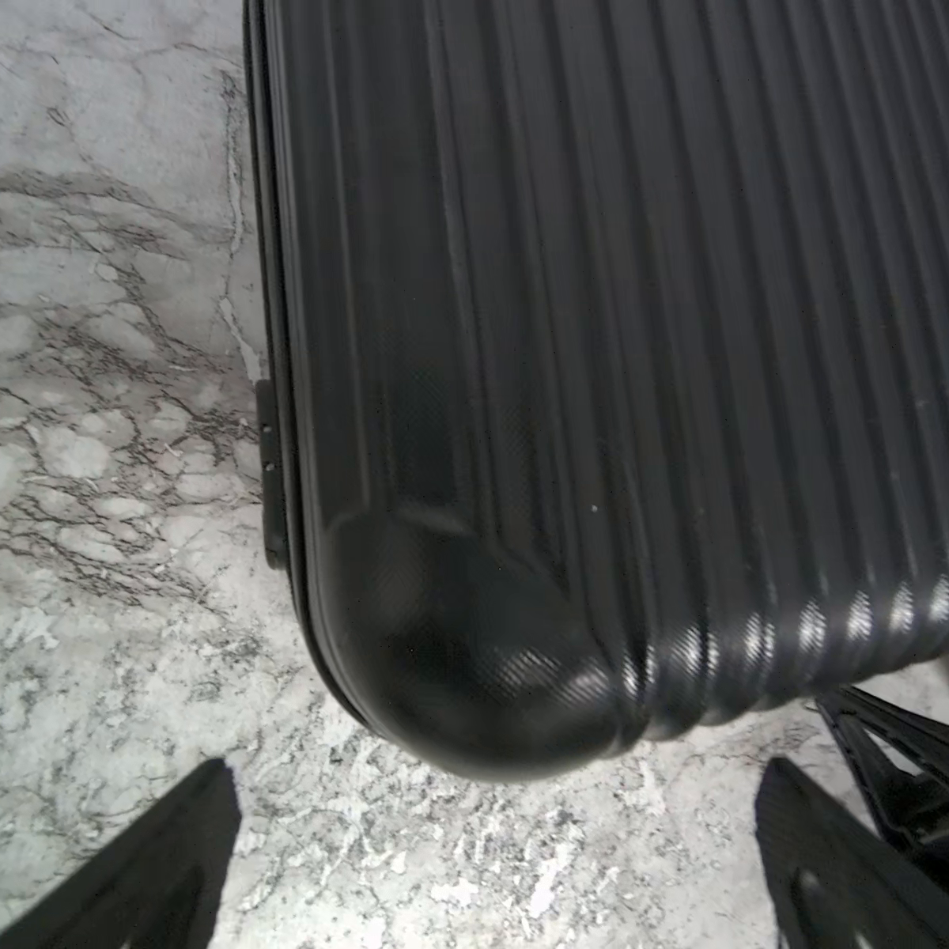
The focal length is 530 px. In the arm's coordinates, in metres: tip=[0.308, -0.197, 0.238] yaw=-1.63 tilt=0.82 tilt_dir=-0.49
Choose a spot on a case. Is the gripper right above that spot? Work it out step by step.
Case: pixel (708, 426)
Where the gripper would land: (442, 758)
Gap right in the picture ≈ 0.063 m
Gap up in the picture ≈ 0.073 m
Picture right, in the arm's axes = (cos(yaw), sin(yaw)) = (cos(-1.63), sin(-1.63)) = (-0.059, -0.998)
Picture up, in the arm's axes = (-sin(yaw), cos(yaw)) = (0.998, -0.059)
Move = gap right · picture right + gap up · picture up = 0.063 · (-0.059, -0.998) + 0.073 · (0.998, -0.059) = (0.069, -0.067) m
Target = tip + move = (0.308, -0.197) + (0.069, -0.067) = (0.377, -0.264) m
Distance to move = √(0.069² + (-0.067)²) = 0.096 m
Lined up (within 0.02 m)? 0.096 ≥ 0.02, so no
